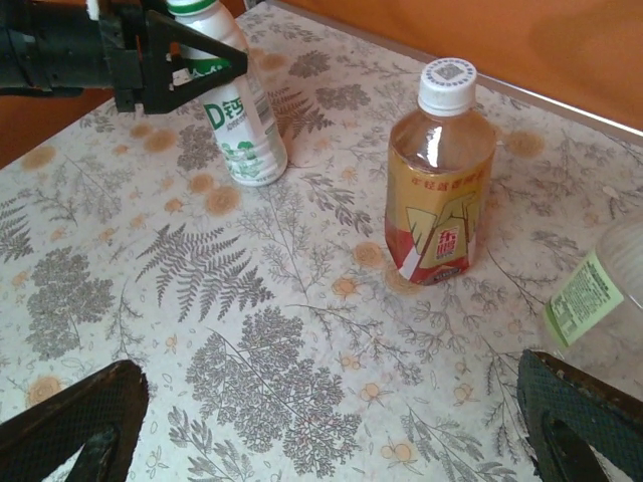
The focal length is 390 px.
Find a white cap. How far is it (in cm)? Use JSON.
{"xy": [447, 80], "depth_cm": 20.4}
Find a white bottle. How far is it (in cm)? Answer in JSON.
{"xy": [237, 105], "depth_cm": 34.7}
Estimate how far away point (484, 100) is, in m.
0.46
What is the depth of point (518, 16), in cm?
43.6
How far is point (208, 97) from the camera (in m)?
0.34
